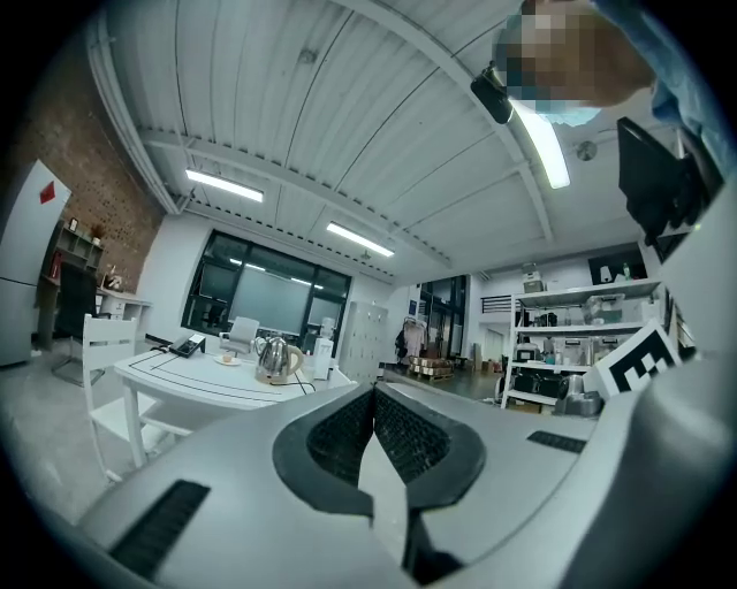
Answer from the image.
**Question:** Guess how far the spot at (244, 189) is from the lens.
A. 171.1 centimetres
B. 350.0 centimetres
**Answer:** A

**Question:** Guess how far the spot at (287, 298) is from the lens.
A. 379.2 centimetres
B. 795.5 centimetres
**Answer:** A

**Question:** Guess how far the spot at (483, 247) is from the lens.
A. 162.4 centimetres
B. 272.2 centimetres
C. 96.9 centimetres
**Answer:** B

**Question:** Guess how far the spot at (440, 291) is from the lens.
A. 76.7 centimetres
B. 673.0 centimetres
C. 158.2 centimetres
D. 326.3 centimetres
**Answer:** B

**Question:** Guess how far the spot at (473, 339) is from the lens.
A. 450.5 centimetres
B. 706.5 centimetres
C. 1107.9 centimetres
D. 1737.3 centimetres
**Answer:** B

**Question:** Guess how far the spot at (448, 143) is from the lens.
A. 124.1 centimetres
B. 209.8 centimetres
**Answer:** A

